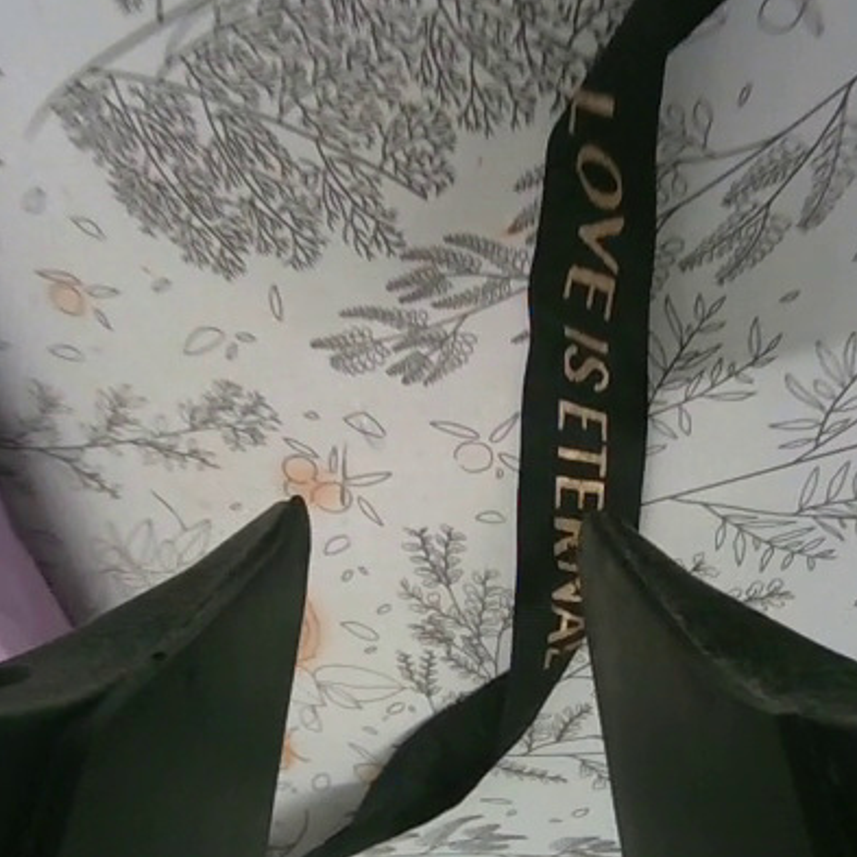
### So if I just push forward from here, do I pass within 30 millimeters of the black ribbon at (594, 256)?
no

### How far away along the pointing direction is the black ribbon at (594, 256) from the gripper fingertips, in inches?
1.3 inches

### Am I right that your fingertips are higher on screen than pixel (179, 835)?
yes

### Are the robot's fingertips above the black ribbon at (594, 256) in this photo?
no

